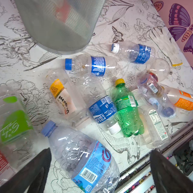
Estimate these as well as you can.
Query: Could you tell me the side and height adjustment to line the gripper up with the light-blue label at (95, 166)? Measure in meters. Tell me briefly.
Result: 0.012 m left and 0.148 m down.
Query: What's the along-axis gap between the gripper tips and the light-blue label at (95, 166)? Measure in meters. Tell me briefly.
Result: Something like 0.082 m.
